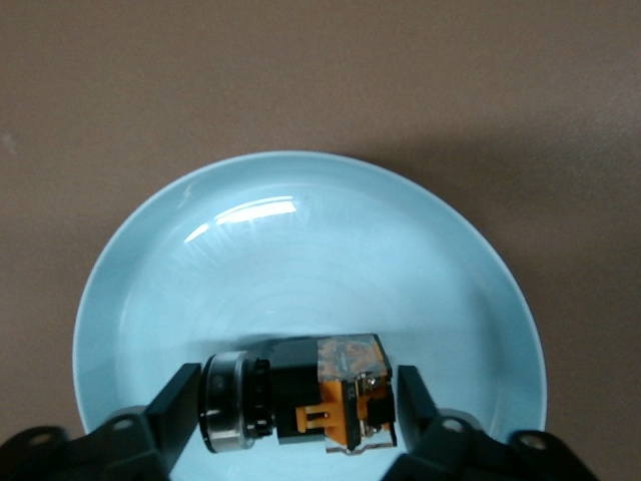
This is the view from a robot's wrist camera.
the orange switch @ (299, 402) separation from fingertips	37 mm
